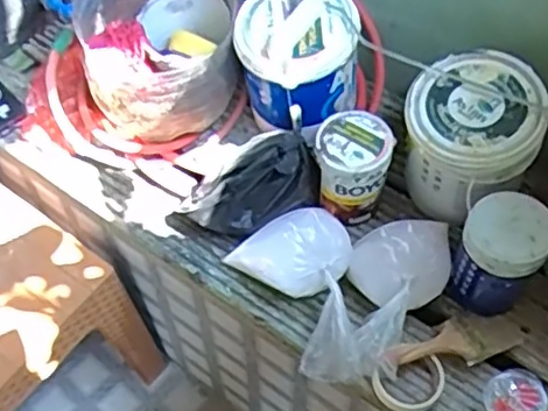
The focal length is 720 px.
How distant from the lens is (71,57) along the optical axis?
48.73 inches

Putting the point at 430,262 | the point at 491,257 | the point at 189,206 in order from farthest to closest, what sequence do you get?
the point at 189,206
the point at 430,262
the point at 491,257

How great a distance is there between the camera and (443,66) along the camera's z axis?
1.018 m

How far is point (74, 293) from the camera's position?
1167 mm

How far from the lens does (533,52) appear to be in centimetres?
109.3

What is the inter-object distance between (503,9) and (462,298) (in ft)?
1.362

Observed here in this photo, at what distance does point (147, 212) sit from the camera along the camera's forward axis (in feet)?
3.820

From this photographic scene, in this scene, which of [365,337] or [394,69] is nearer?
[365,337]

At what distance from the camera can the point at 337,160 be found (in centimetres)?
102.6

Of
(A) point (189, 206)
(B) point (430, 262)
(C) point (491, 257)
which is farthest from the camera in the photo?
(A) point (189, 206)

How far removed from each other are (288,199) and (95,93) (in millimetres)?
350

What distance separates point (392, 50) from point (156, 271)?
52.8 cm

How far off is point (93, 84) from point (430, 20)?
0.523 meters

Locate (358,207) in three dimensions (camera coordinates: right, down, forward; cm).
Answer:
(12.7, 0.4, 109.8)

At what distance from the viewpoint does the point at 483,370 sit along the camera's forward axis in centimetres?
99.8

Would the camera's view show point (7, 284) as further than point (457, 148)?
Yes

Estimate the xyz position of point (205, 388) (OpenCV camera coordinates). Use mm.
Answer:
(-156, 418, 1608)

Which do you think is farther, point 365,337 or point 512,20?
point 512,20

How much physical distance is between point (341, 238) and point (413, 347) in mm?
184

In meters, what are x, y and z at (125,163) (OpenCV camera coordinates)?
(-0.250, -0.070, 1.202)

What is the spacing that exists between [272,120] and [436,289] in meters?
0.389

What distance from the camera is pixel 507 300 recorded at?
3.354 feet

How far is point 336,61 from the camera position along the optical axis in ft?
3.528
